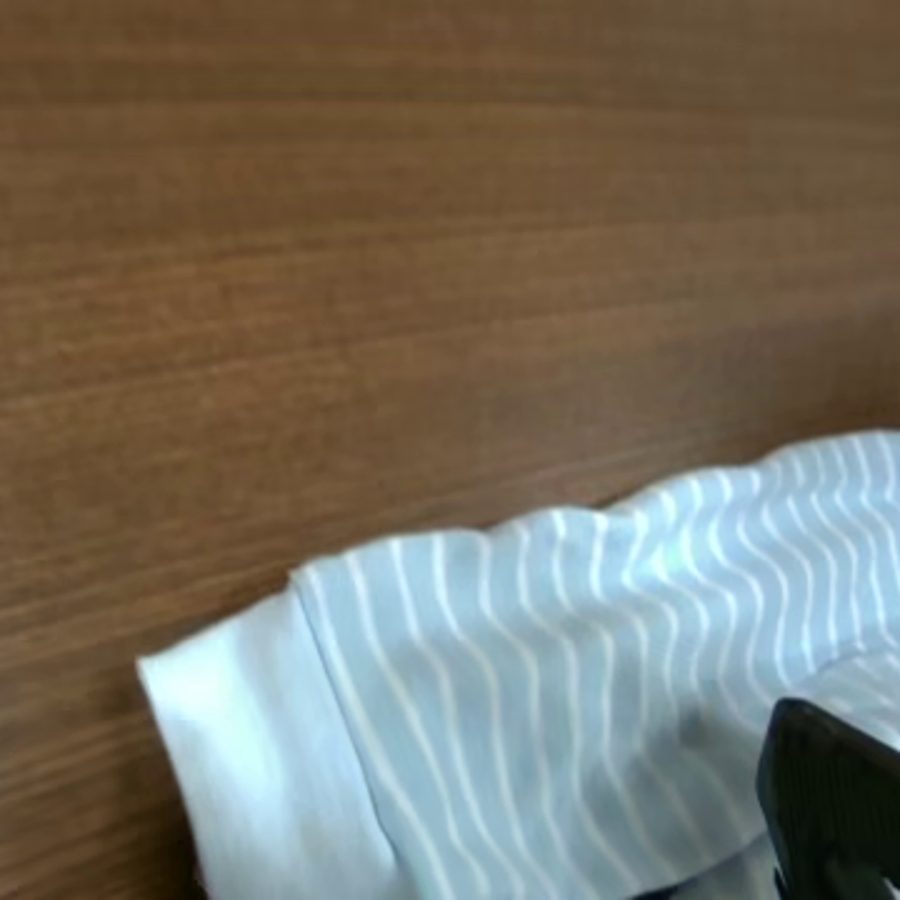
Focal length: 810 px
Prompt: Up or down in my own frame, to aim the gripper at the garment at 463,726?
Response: Move the gripper down.

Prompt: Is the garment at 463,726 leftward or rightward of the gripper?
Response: For the garment at 463,726, it's right.

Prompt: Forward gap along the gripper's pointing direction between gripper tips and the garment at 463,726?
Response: That'd be 2.1 inches.

